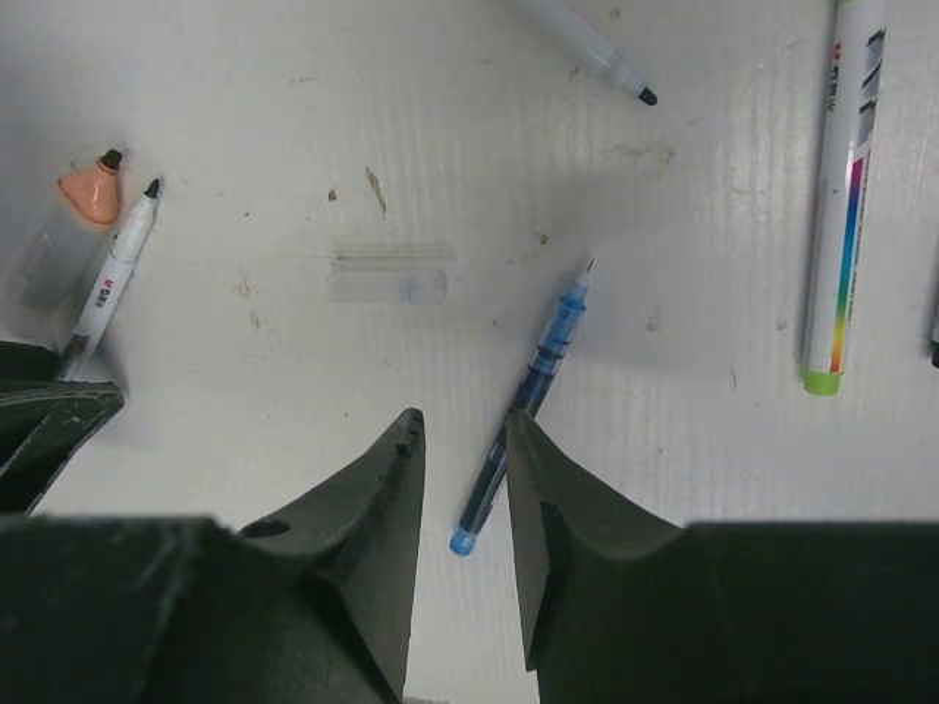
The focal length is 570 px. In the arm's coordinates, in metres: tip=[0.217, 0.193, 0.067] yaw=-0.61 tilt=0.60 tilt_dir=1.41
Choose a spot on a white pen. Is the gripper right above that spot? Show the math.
White pen: at (119, 267)
Going straight down, the gripper lands at: (509, 360)
Offset right in the image ~ -0.159 m
Offset up in the image ~ 0.024 m
Image right, in the arm's axes = (cos(yaw), sin(yaw)) = (cos(-0.61), sin(-0.61)) = (0.820, -0.573)
Image up, in the arm's axes = (-sin(yaw), cos(yaw)) = (0.573, 0.820)
Move = offset right * image right + offset up * image up = -0.159 * (0.820, -0.573) + 0.024 * (0.573, 0.820) = (-0.117, 0.111) m
Goal = tip + move = (0.217, 0.193) + (-0.117, 0.111) = (0.100, 0.304) m
Length of the move = sqrt((-0.117)**2 + 0.111**2) = 0.161 m
Lined up (within 0.02 m)? 0.161 >= 0.02, so no
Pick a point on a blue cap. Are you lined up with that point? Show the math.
Blue cap: at (464, 541)
Going straight down, the gripper lands at: (509, 360)
Offset right in the image ~ -0.014 m
Offset up in the image ~ -0.074 m
Image right, in the arm's axes = (cos(yaw), sin(yaw)) = (cos(-0.61), sin(-0.61)) = (0.820, -0.573)
Image up, in the arm's axes = (-sin(yaw), cos(yaw)) = (0.573, 0.820)
Move = offset right * image right + offset up * image up = -0.014 * (0.820, -0.573) + (-0.074) * (0.573, 0.820) = (-0.054, -0.053) m
Goal = tip + move = (0.217, 0.193) + (-0.054, -0.053) = (0.163, 0.140) m
Length of the move = sqrt((-0.054)**2 + (-0.053)**2) = 0.076 m
Lined up (within 0.02 m)? 0.076 >= 0.02, so no
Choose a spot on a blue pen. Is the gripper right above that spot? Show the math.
Blue pen: at (552, 351)
Going straight down, the gripper lands at: (509, 360)
Offset right in the image ~ 0.016 m
Offset up in the image ~ 0.007 m
Image right, in the arm's axes = (cos(yaw), sin(yaw)) = (cos(-0.61), sin(-0.61)) = (0.820, -0.573)
Image up, in the arm's axes = (-sin(yaw), cos(yaw)) = (0.573, 0.820)
Move = offset right * image right + offset up * image up = 0.016 * (0.820, -0.573) + 0.007 * (0.573, 0.820) = (0.017, -0.003) m
Goal = tip + move = (0.217, 0.193) + (0.017, -0.003) = (0.234, 0.190) m
Length of the move = sqrt(0.017**2 + (-0.003)**2) = 0.017 m
Lined up (within 0.02 m)? 0.017 < 0.02, so yes
